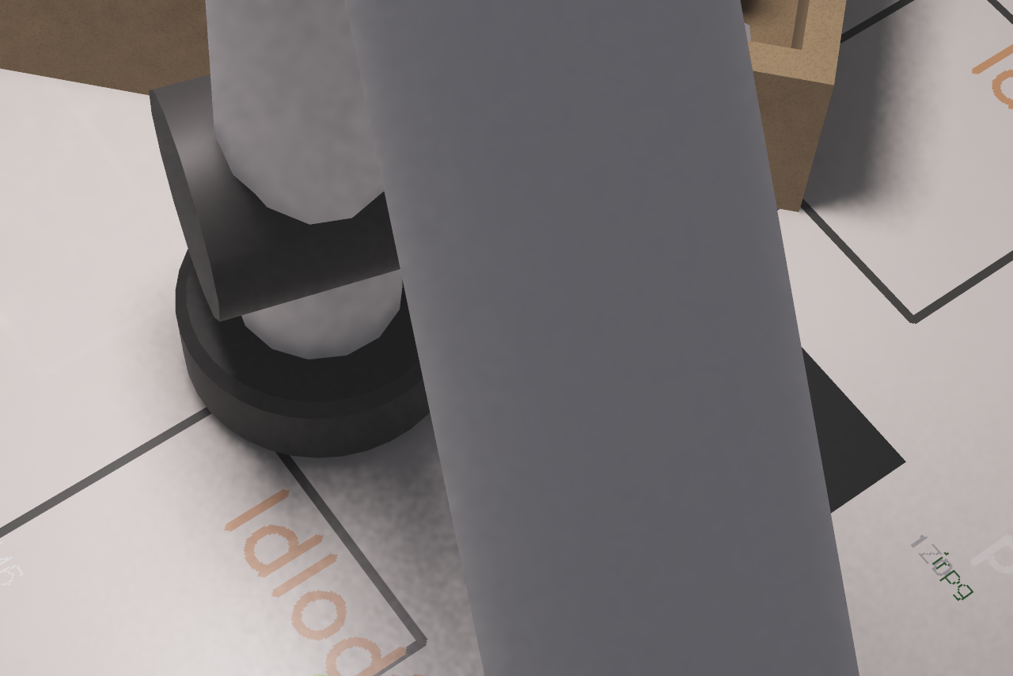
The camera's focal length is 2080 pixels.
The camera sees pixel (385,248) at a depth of 61.6 cm.
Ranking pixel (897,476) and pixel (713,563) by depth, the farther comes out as pixel (897,476).
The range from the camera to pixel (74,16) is 73.9 cm.
